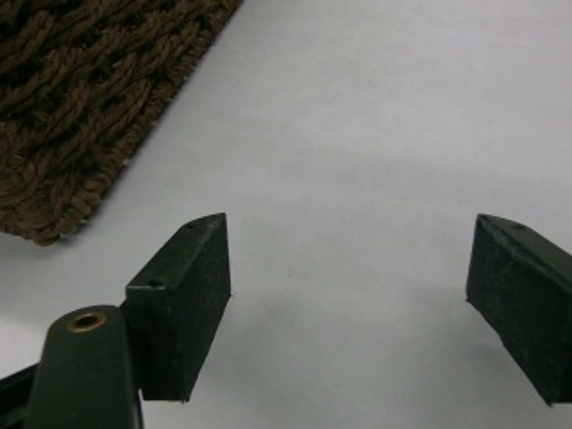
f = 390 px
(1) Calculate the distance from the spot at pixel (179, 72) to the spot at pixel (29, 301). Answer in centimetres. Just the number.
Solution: 10.9
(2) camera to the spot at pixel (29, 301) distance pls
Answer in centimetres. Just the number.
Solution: 13.1
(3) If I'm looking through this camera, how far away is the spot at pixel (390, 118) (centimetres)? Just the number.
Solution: 17.0
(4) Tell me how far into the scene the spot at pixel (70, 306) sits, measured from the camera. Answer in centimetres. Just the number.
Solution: 12.7
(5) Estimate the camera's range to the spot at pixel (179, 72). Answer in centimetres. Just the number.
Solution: 17.8
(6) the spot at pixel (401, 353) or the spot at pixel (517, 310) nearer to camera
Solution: spot at pixel (517, 310)
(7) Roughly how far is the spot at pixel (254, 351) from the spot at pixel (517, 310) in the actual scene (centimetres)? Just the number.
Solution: 7.2
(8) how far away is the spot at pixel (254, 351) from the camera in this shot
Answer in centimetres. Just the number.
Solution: 11.5
